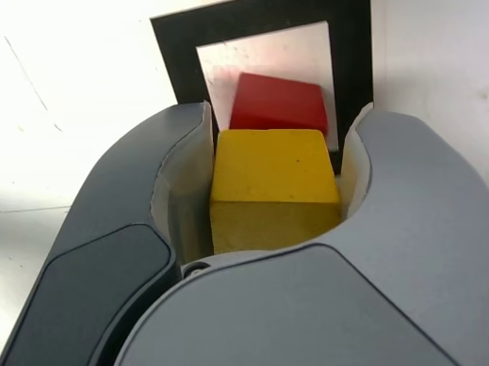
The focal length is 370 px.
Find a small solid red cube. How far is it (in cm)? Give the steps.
Location: (268, 103)
Opposite edges: (235, 100), (323, 106)
Size in the image = √((323 - 235)² + (106 - 100)²) = 88 px
Actual size ≈ 3.9 cm
Distance = focal length · actual size / size in the image = 370 · 3.9 / 88 = 16.4 cm
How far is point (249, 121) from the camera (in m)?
0.152
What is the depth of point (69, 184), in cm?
24.2
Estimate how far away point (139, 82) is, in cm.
19.2
